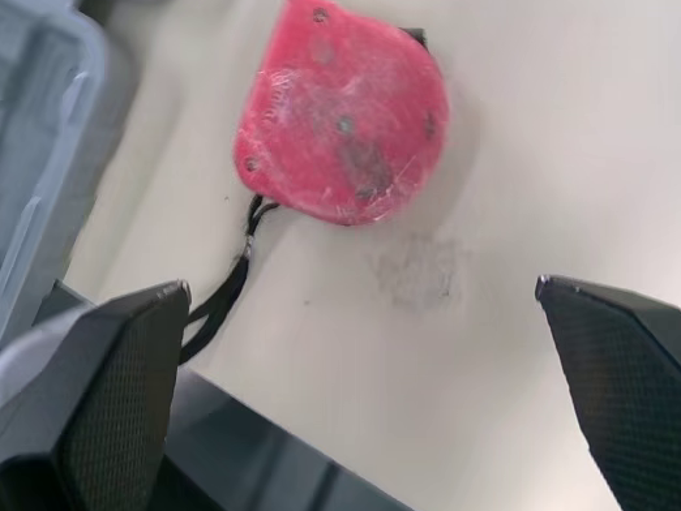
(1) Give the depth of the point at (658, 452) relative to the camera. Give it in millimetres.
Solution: approx. 70 millimetres
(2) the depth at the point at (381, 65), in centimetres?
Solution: approx. 14.2 centimetres
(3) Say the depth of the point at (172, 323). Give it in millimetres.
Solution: approx. 93 millimetres
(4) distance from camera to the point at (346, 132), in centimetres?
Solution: approx. 14.4 centimetres
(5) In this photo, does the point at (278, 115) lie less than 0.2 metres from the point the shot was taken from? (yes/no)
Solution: yes
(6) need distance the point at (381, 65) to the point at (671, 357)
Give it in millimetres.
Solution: approx. 104 millimetres
